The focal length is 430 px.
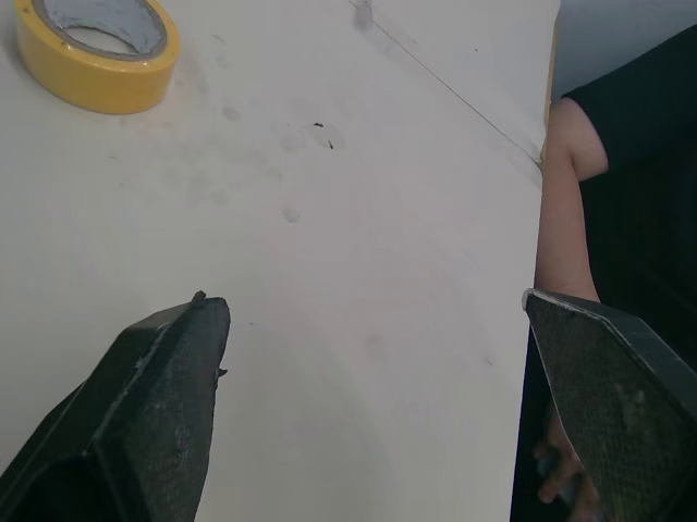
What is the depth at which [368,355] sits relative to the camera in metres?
0.151

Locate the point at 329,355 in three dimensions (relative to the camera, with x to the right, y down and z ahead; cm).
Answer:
(-0.7, 3.1, 14.2)

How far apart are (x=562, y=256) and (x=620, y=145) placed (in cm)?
17.1

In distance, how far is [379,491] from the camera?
12.7 cm

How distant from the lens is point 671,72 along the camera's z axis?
0.463 m

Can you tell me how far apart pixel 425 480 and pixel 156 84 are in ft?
0.539

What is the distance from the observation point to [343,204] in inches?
7.21

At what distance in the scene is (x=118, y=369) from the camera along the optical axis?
63mm

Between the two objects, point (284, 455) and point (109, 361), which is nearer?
point (109, 361)

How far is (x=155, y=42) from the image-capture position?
154 millimetres

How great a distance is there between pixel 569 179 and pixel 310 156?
1.230 ft

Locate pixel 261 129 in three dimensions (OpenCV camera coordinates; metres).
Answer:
(-0.037, -0.055, 0.179)

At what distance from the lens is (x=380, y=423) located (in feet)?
0.458

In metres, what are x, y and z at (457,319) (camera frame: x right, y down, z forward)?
(0.047, 0.025, 0.184)

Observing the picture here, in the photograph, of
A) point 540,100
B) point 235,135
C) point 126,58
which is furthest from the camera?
point 540,100

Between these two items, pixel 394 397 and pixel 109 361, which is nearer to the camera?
pixel 109 361

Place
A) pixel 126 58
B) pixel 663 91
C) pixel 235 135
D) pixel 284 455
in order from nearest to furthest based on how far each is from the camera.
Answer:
1. pixel 284 455
2. pixel 126 58
3. pixel 235 135
4. pixel 663 91

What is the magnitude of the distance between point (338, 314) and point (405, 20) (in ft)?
0.818

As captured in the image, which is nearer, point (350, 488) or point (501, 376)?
point (350, 488)

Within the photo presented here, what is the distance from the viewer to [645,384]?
0.203ft

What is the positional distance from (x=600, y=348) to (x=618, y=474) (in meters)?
0.020

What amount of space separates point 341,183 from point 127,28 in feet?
0.319

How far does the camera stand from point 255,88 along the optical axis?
0.621 ft
